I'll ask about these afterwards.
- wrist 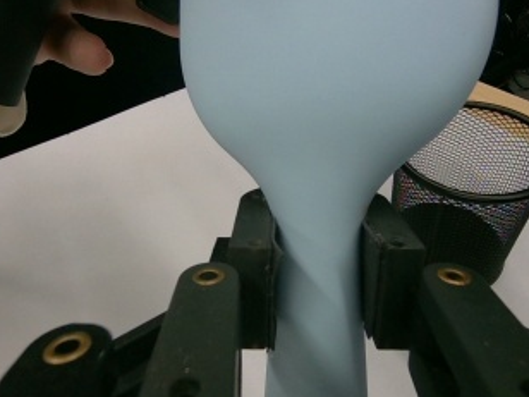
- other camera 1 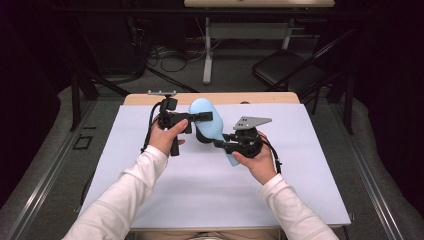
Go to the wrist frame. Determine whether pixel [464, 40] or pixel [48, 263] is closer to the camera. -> pixel [464, 40]
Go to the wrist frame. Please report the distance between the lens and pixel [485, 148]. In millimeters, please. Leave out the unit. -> 241
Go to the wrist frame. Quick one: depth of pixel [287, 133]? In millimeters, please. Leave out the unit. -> 75
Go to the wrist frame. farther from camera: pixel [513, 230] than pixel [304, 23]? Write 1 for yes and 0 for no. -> 1
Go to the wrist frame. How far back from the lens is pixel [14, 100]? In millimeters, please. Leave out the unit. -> 141
